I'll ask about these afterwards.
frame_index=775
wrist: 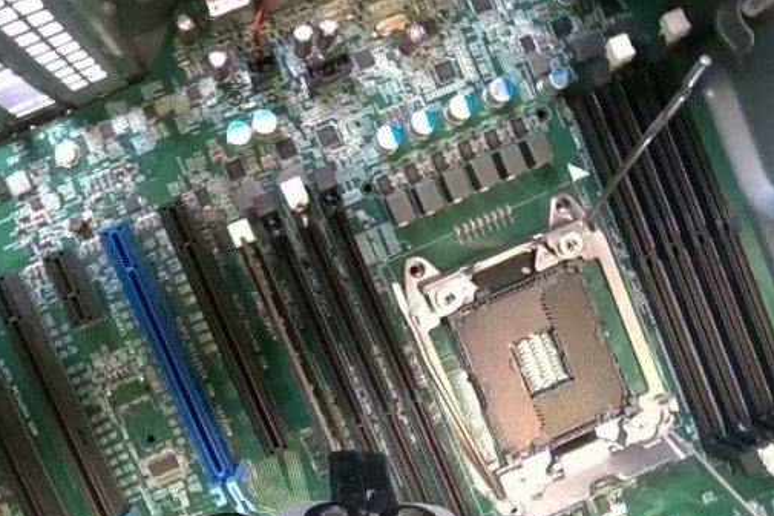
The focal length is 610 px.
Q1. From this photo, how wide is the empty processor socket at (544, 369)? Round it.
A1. 5 centimetres.

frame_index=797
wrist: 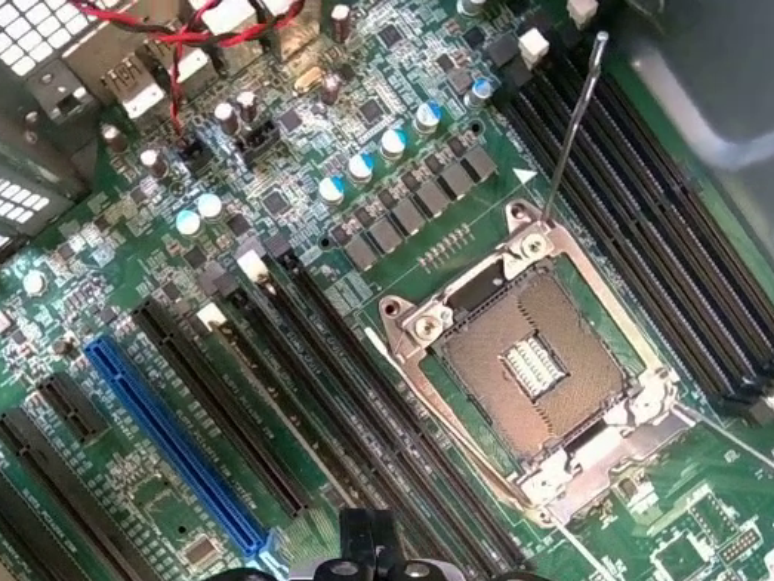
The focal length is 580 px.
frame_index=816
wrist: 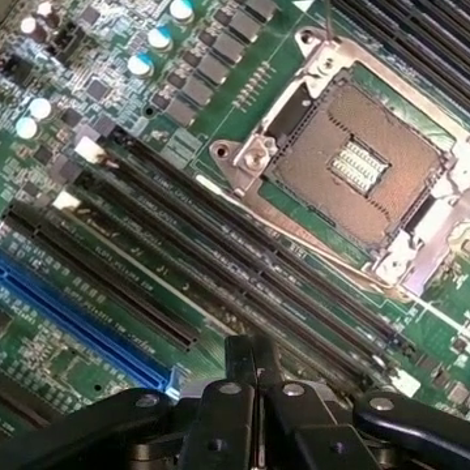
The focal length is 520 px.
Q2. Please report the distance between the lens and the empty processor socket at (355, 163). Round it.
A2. 21 centimetres.

